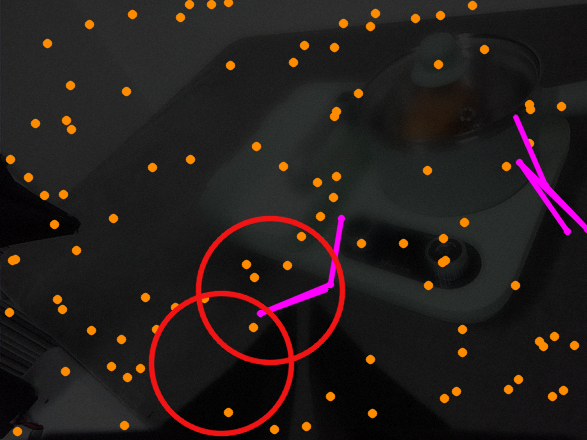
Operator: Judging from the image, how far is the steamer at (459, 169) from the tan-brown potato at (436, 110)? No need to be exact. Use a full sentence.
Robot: The straight-line distance between the steamer at (459, 169) and the tan-brown potato at (436, 110) is 6 cm.
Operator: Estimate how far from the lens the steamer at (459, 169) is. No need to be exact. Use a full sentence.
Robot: Looking through the camera, the steamer at (459, 169) is about 34 cm away.
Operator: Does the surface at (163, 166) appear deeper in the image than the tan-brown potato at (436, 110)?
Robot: yes
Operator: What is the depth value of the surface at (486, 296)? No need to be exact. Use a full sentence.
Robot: In this image, the depth of the surface at (486, 296) is roughly 32 cm.
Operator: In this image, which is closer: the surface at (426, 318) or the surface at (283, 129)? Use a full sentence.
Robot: Checking the surface at (426, 318) against the surface at (283, 129), the one with less depth is the surface at (426, 318).
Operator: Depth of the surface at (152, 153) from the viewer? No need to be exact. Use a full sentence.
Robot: Measured from the camera, the surface at (152, 153) is 83 cm away.
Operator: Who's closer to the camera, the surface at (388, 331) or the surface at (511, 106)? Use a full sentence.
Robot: When the surface at (388, 331) and the surface at (511, 106) are compared by distance to the camera, the closer is the surface at (511, 106).
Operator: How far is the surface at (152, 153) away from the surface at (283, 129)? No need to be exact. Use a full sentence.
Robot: The surface at (283, 129) lies at a distance from the surface at (152, 153) of about 40 cm.
